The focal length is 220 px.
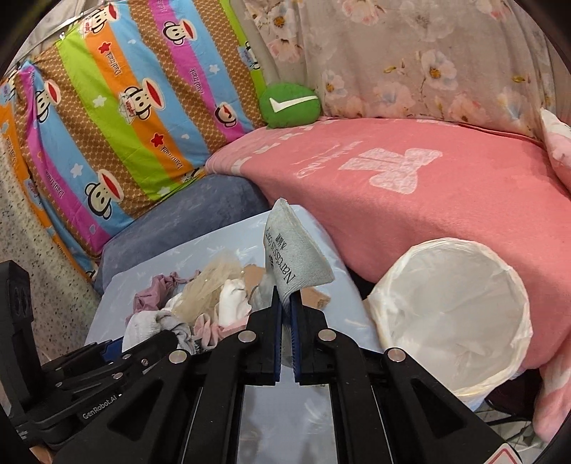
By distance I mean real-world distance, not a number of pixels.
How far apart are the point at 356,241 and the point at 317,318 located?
0.439 metres

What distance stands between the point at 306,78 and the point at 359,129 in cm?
58.1

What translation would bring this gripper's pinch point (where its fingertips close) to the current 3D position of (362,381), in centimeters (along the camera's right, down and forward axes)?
(2.1, 0.5, -7.6)

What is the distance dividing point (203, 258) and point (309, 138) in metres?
0.642

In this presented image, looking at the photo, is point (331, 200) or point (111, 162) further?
point (111, 162)

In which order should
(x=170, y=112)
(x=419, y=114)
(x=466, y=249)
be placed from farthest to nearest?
(x=170, y=112) > (x=419, y=114) > (x=466, y=249)

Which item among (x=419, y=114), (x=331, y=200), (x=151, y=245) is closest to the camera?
(x=331, y=200)

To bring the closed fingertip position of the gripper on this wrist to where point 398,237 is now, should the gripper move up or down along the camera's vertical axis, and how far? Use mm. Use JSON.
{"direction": "up", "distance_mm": 41}

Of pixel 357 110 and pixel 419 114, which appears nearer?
pixel 419 114

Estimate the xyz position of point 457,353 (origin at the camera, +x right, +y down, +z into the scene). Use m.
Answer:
(0.309, 0.205, 0.272)

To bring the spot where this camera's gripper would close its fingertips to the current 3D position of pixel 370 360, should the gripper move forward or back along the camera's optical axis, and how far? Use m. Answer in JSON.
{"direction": "back", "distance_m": 0.061}

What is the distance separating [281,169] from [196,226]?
360mm

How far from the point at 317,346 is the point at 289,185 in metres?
0.567

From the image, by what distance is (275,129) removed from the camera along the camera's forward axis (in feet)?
3.771

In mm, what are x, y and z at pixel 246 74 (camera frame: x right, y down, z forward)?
(-231, -943, 982)

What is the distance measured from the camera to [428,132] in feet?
1.974

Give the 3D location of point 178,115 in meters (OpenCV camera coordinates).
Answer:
(-0.515, -0.592, 0.837)

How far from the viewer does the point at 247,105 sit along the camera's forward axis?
1.080m

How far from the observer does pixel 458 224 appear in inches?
11.30

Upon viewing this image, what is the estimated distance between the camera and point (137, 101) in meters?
0.663

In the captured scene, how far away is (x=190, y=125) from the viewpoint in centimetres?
90.2

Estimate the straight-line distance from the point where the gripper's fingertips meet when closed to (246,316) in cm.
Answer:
19.1

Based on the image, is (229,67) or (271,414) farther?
(229,67)

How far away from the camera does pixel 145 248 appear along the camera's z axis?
0.647m

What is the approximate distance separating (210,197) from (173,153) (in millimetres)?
372

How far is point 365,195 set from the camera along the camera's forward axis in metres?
0.427

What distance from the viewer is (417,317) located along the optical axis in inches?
14.97
